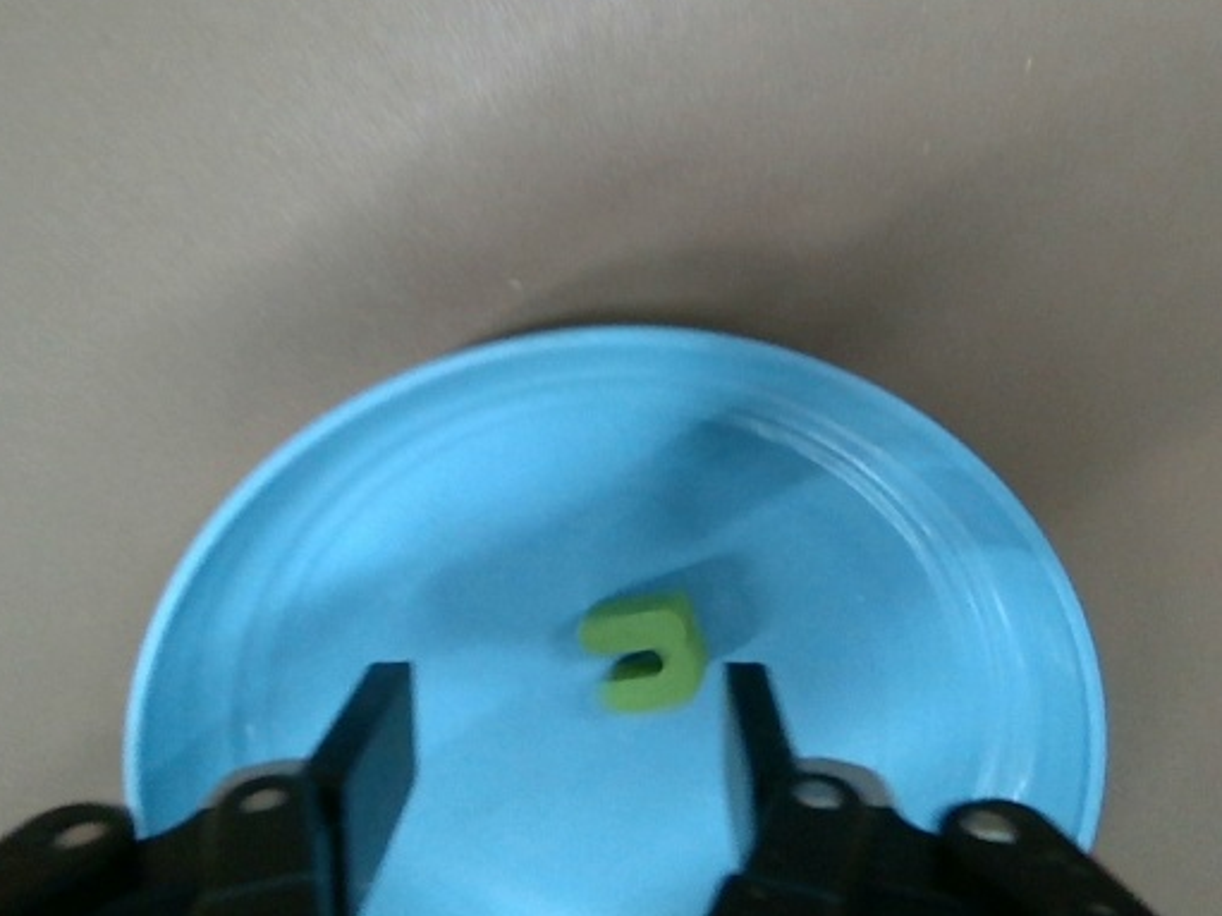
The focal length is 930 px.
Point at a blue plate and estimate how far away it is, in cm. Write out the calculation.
Position in the image: (539, 477)
Edge pixels: (151, 624), (1084, 624)
Span in the image = 1084 - 151 = 933 px
Physical span ≈ 18.3 cm
Distance = focal length * physical span / span in the image = 930 * 18.3 / 933 = 18.2 cm
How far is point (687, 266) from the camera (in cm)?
18.9
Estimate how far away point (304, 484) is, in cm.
18.0
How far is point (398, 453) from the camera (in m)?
0.18
